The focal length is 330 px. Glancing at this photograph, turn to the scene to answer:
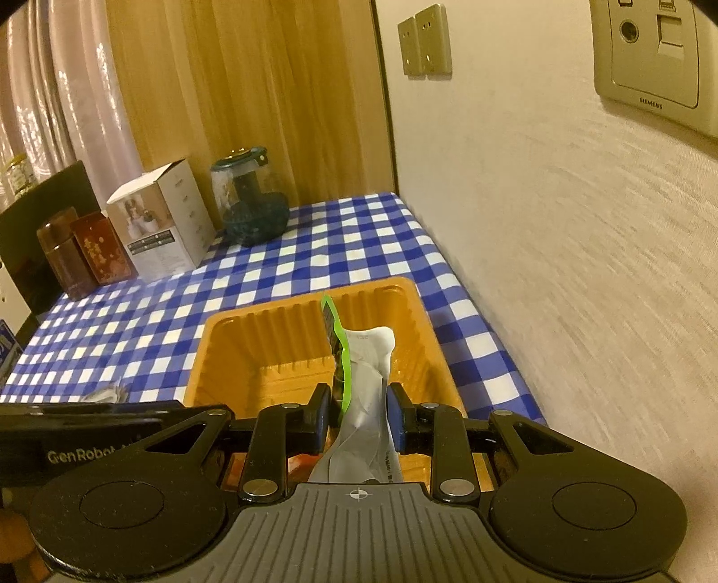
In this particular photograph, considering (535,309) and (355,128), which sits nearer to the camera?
(535,309)

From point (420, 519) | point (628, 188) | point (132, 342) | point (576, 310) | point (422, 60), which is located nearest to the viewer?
point (420, 519)

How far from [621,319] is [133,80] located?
79.7 centimetres

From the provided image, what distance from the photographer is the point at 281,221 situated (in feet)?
1.91

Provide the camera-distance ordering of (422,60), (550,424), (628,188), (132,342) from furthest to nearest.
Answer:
1. (132,342)
2. (422,60)
3. (550,424)
4. (628,188)

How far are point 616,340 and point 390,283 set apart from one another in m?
0.22

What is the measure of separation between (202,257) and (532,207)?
0.56 m

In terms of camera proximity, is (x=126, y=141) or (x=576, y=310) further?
(x=126, y=141)

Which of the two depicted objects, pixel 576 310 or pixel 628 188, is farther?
pixel 576 310

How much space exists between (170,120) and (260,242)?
0.32m

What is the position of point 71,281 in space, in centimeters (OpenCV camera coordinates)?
(-63.9, -6.5, 54.4)

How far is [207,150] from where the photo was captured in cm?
56.1

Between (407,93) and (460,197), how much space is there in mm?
226

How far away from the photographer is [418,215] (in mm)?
573

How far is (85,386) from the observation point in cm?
37.1

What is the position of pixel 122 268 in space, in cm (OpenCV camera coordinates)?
(-49.2, -8.9, 57.6)

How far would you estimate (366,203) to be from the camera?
0.65 m

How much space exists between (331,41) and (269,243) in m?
0.41

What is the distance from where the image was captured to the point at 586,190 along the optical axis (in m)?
0.16

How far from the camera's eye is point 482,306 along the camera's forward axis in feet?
1.23

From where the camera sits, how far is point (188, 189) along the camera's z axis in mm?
553

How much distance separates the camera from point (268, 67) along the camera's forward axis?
483 millimetres

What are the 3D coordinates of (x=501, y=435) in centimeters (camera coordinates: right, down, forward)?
(3.6, 3.1, 7.5)
